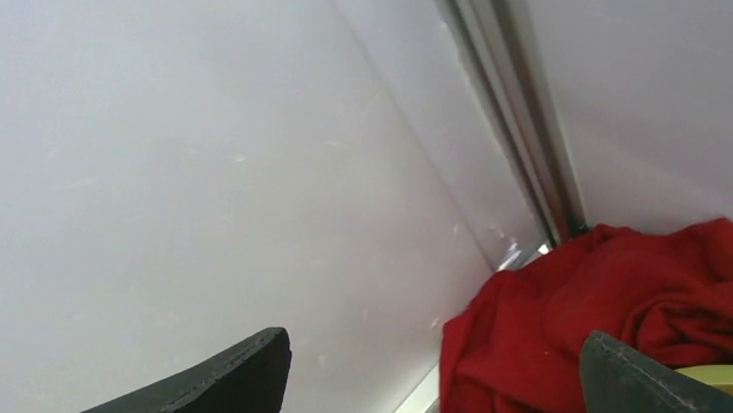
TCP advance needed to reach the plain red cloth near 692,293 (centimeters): 8
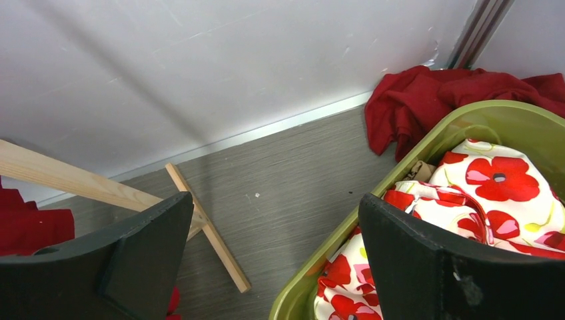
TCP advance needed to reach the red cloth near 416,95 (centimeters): 28
